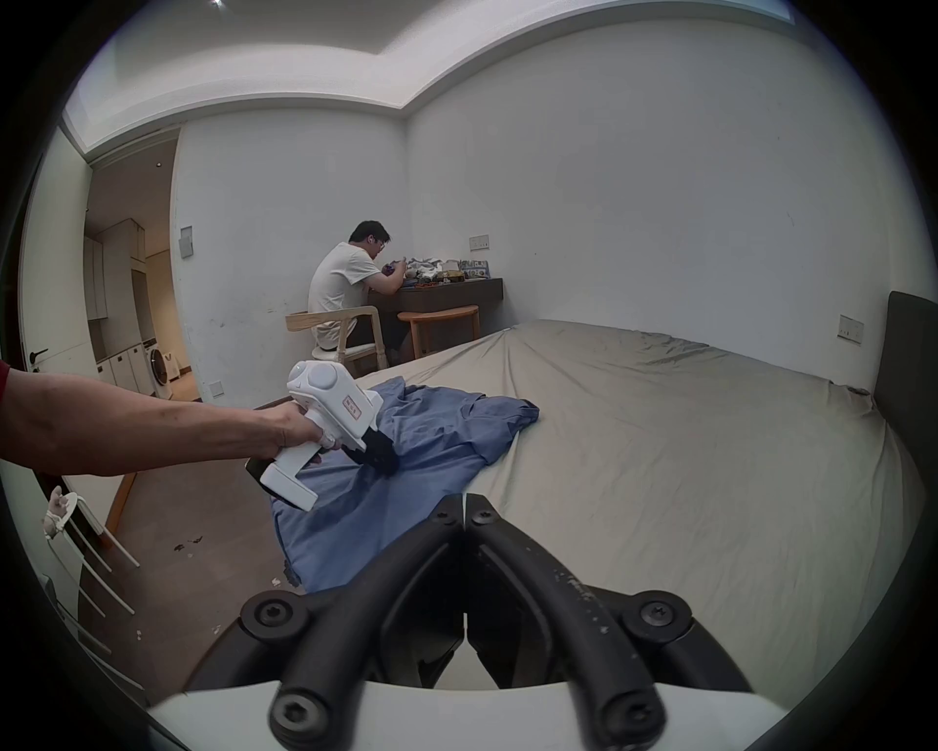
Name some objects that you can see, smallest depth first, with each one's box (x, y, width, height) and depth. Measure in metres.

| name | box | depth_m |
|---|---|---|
| blue garment | [272, 377, 267, 215] | 0.502 |
| wooden chair | [285, 306, 103, 63] | 1.272 |
| brown wooden stool | [398, 305, 82, 53] | 1.323 |
| dark wooden desk | [366, 278, 137, 36] | 1.623 |

